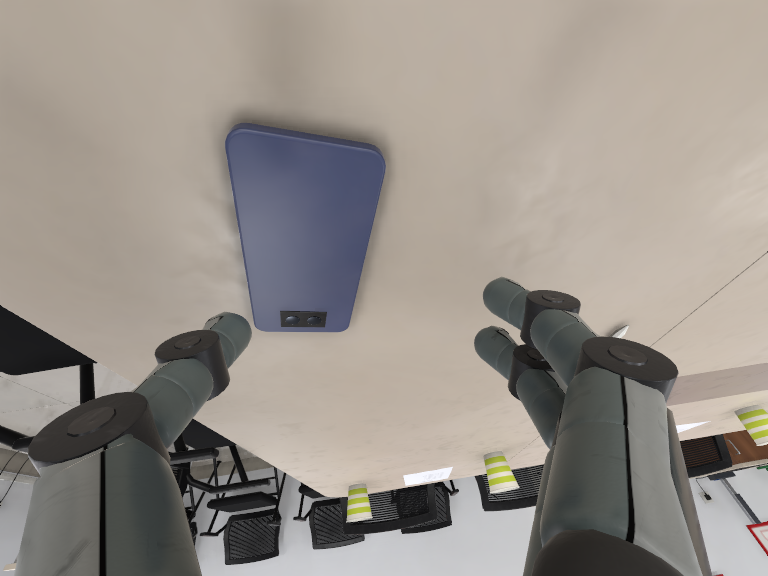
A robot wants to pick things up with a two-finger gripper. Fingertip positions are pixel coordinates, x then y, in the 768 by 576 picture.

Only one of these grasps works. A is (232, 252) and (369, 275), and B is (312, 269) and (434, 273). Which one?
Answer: A

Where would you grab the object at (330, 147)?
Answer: [[229, 250], [374, 260]]

